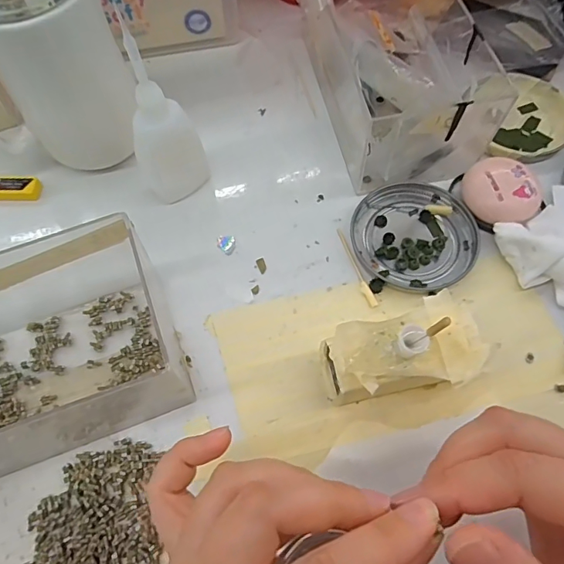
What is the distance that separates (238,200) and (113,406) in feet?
0.51

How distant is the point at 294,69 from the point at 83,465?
320 millimetres

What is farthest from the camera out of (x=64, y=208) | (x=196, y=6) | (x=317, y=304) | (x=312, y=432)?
(x=196, y=6)

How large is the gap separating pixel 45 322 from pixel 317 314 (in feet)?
0.54

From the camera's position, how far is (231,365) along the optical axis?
0.874 ft

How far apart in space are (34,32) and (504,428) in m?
0.30

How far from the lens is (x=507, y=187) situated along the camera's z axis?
28.7 centimetres

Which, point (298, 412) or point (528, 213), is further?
point (528, 213)

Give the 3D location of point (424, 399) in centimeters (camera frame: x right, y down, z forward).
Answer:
(7.9, 6.5, 25.2)

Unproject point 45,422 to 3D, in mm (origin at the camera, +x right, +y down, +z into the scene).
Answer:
(-130, 77, 249)

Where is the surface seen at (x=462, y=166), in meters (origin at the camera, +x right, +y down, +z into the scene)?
(0.125, -0.080, 0.315)

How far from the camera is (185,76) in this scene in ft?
1.23

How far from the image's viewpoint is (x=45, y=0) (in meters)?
0.24

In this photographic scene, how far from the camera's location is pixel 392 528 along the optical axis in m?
0.14

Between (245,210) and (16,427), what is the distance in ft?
0.61

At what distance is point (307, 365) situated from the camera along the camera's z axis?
26.4cm

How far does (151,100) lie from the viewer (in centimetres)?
25.8

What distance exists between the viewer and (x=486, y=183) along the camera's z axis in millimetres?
290

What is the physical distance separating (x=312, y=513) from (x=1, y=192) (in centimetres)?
30.0

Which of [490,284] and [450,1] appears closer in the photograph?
[490,284]

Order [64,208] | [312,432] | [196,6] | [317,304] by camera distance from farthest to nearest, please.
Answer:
[196,6], [64,208], [317,304], [312,432]

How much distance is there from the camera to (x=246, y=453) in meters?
0.24

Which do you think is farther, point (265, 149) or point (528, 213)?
point (265, 149)
